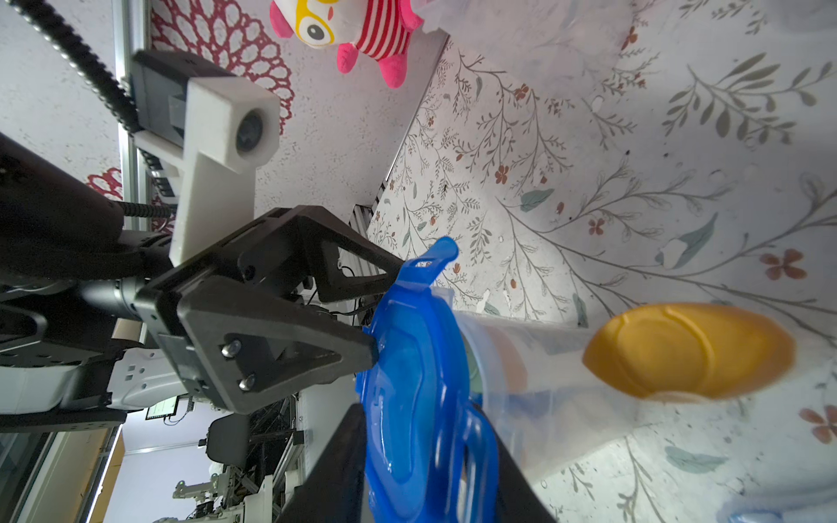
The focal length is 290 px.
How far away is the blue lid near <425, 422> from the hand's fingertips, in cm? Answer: 0.5 cm
